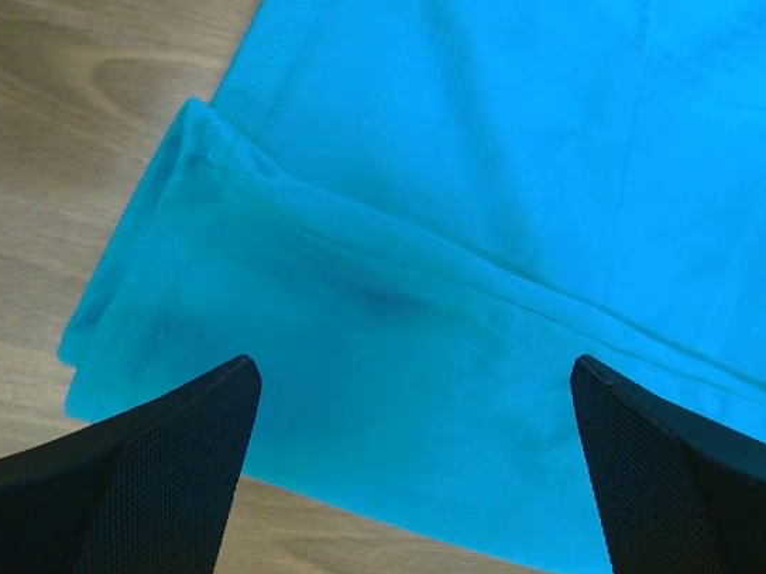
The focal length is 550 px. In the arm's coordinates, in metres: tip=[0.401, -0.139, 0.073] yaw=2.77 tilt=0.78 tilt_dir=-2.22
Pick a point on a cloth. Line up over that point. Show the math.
Cloth: pixel (461, 174)
Going straight down, the gripper lands at: (379, 331)
Gap right in the image ≈ 0.030 m
Gap up in the image ≈ 0.057 m
Image right, in the arm's axes = (cos(yaw), sin(yaw)) = (cos(2.77), sin(2.77)) = (-0.932, 0.363)
Image up, in the arm's axes = (-sin(yaw), cos(yaw)) = (-0.363, -0.932)
Move = gap right * image right + gap up * image up = 0.030 * (-0.932, 0.363) + 0.057 * (-0.363, -0.932) = (-0.049, -0.042) m
New position = tip + move = (0.401, -0.139) + (-0.049, -0.042) = (0.352, -0.181) m
Distance to move = sqrt((-0.049)^2 + (-0.042)^2) = 0.065 m
Lined up before moving (within 0.02 m)? 0.065 >= 0.02, so no
